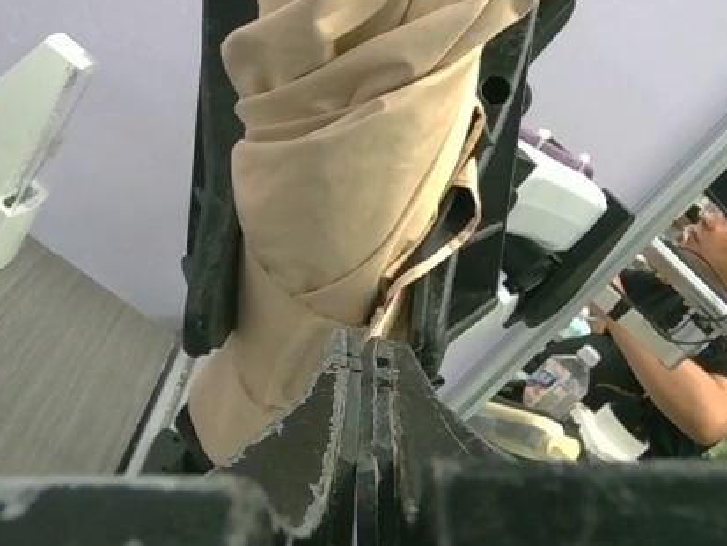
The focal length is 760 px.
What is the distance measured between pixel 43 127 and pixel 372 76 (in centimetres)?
54.0

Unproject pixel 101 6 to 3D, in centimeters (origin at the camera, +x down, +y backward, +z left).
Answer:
(-24.8, -70.7, 24.3)

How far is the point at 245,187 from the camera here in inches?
6.19

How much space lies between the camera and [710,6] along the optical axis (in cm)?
71.5

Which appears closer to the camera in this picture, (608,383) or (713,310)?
(713,310)

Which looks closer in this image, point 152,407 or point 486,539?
point 486,539

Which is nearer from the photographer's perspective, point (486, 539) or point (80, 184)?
point (486, 539)

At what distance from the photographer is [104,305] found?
73.9 cm

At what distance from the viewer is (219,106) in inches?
7.63

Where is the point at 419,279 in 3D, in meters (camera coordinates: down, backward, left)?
(0.001, -0.163, -0.012)

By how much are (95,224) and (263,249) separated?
67.6 centimetres

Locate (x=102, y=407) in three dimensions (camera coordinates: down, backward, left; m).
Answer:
(0.110, -0.630, 0.213)

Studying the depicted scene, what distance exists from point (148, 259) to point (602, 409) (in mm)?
957

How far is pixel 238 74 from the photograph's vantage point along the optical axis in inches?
6.03

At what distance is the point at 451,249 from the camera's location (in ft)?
0.546

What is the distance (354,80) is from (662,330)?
0.902 meters

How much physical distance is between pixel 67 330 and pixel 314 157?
58.8 cm

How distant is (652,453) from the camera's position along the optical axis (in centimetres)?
145.3

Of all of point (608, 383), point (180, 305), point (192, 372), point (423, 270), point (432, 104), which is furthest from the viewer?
point (608, 383)

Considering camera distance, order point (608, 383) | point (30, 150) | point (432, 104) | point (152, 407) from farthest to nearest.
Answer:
point (608, 383)
point (152, 407)
point (30, 150)
point (432, 104)

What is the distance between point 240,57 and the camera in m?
0.149

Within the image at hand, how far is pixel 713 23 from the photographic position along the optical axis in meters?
0.722

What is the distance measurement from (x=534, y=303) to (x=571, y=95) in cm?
26.7
